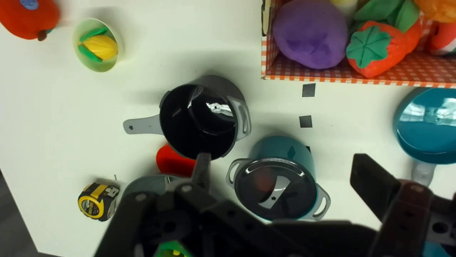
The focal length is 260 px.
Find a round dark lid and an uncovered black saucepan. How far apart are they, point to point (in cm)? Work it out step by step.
Round dark lid: at (258, 191), depth ~ 37.1 cm
Uncovered black saucepan: at (194, 121), depth ~ 43.3 cm
Gap across the image ~ 14.1 cm
Depth gap = 43.3 - 37.1 = 6.2 cm
Straight-line distance = sqrt(gap across the image**2 + depth gap**2) = sqrt(14.1**2 + 6.2**2) = 15.4 cm
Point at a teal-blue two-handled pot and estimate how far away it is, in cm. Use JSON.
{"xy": [276, 147], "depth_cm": 37.4}
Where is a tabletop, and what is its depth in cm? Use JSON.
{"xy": [57, 110], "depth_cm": 52.0}
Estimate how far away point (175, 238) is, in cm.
11.9
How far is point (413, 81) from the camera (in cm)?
25.7
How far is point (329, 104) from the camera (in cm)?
38.3
